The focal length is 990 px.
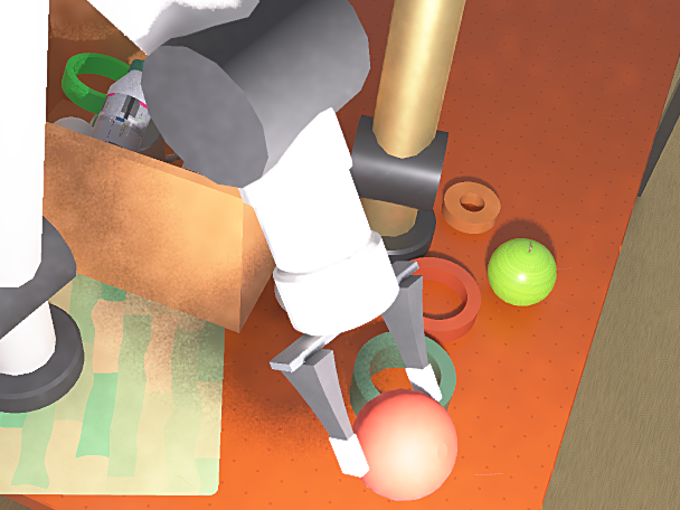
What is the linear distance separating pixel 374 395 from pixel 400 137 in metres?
0.278

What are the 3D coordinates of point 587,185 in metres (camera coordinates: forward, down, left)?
(1.316, -0.093, -0.329)

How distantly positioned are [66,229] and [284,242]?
0.546 metres

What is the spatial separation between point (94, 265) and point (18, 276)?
23.0 cm

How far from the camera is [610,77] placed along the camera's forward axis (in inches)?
57.72

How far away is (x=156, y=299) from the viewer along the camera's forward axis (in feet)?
3.679

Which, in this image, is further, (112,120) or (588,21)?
(588,21)

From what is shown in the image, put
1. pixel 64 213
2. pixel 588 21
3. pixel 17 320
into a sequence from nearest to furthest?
pixel 17 320
pixel 64 213
pixel 588 21

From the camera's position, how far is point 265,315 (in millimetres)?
1129

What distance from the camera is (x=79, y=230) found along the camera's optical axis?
1078 millimetres

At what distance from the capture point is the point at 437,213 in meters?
1.257

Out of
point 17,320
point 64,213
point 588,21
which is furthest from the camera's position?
point 588,21

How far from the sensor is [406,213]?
115.3 centimetres

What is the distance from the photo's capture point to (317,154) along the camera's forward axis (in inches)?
23.09

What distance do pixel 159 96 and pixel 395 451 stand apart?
271 millimetres

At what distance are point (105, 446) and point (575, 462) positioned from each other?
1.277 metres

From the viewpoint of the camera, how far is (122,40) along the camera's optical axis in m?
1.204

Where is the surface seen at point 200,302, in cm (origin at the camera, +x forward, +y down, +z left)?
(109.4, 5.2, 15.3)

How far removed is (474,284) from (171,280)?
0.349 metres

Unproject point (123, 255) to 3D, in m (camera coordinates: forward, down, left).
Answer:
(1.082, 0.001, 0.236)

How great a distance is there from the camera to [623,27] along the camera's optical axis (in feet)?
5.084

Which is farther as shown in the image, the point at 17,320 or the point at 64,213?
the point at 64,213
